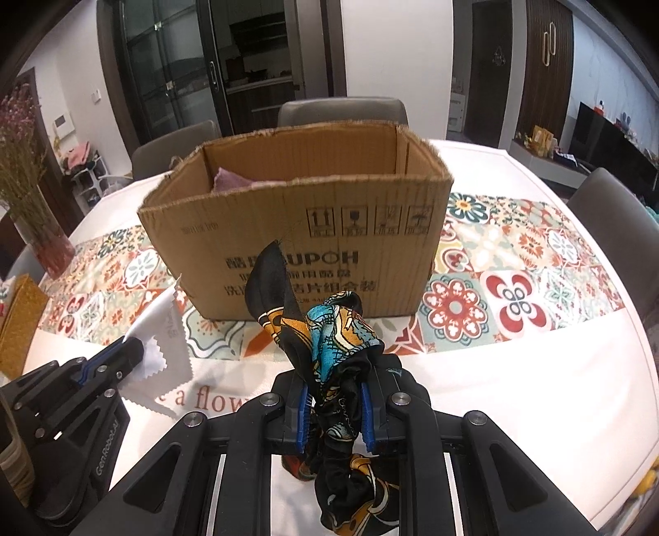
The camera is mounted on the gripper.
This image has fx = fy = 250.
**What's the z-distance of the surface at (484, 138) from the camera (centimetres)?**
around 234.7 cm

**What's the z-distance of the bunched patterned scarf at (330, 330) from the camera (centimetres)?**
around 9.9 cm

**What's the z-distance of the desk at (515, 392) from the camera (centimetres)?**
around 18.9 cm

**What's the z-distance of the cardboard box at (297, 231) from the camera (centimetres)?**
around 16.8 cm

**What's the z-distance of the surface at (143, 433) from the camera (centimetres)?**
around 17.9 cm

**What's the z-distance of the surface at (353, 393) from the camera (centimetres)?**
around 8.9 cm

